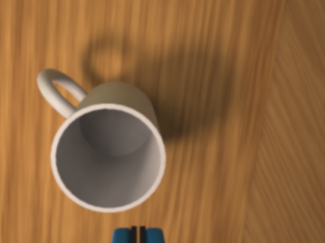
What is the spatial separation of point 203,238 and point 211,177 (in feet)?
0.22

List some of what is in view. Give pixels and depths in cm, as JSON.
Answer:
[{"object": "mug", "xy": [104, 143], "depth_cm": 33.4}]

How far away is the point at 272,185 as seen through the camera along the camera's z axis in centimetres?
36.5

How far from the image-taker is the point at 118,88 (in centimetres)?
28.7

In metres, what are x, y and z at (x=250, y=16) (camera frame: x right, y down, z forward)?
(0.077, -0.093, 0.322)

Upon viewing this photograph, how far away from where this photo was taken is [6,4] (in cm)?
30.2

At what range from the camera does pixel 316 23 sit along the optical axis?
331mm

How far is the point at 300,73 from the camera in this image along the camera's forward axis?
1.118 feet

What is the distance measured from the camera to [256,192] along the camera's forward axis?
14.40 inches

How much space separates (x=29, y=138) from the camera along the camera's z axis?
0.33 metres

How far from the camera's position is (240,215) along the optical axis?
36.8 cm

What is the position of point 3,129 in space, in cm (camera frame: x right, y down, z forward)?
(-15.0, 0.8, 32.7)
